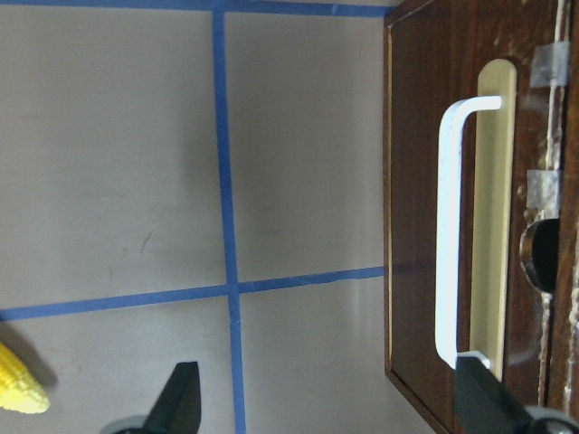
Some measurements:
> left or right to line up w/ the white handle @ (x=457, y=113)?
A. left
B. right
B. right
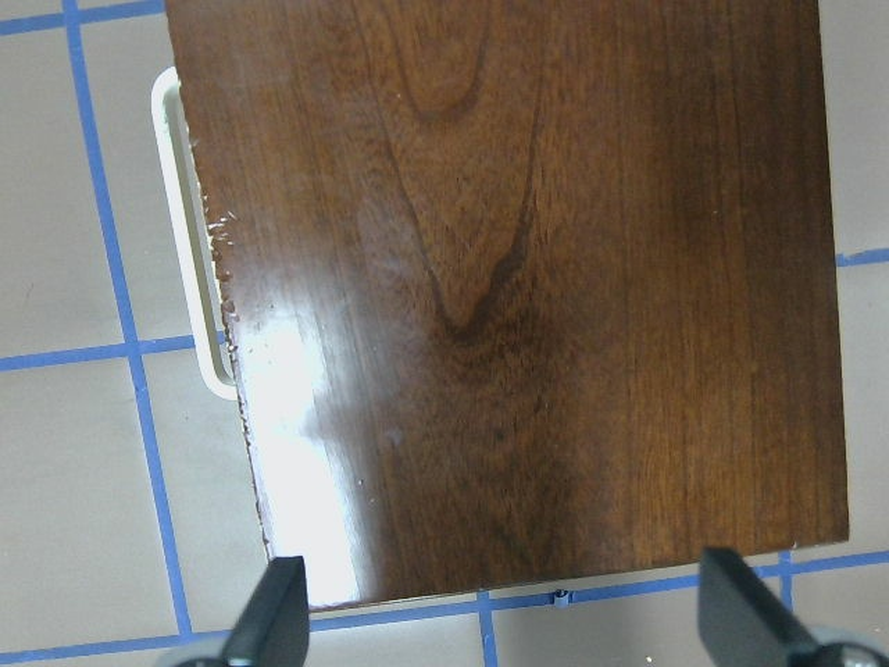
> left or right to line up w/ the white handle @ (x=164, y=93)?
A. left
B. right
A. left
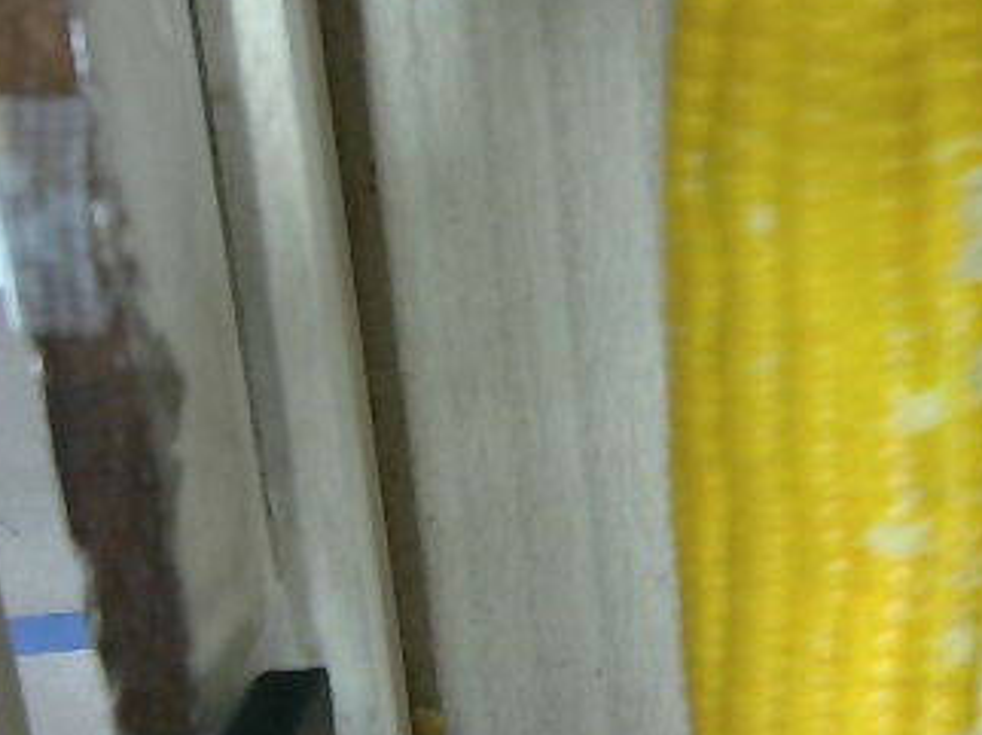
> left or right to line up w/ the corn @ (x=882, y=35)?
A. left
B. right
B. right
